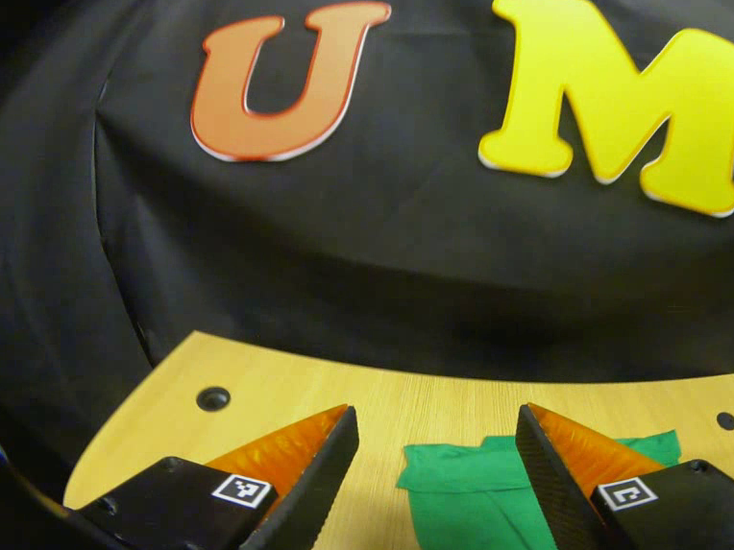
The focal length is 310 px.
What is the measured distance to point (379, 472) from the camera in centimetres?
29.3

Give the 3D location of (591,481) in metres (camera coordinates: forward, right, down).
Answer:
(0.049, 0.058, 0.067)

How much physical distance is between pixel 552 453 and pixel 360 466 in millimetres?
310

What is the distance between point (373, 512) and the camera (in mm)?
240

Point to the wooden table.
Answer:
(426, 405)

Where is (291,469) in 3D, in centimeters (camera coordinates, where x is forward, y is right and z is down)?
(7.5, -2.8, 6.5)

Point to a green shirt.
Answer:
(473, 522)

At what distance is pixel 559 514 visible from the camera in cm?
4.9

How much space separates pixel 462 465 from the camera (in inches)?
11.30

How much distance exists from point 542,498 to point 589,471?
0.025m

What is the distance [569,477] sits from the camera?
0.182 feet

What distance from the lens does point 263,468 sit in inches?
2.90

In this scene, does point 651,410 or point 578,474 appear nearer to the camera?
point 578,474

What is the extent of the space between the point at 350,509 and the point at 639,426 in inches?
16.44

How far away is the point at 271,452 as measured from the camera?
85mm

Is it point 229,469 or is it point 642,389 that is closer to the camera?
point 229,469

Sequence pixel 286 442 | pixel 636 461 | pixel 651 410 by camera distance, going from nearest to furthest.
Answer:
1. pixel 636 461
2. pixel 286 442
3. pixel 651 410

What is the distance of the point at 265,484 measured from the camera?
61 millimetres

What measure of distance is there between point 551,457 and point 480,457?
0.297m
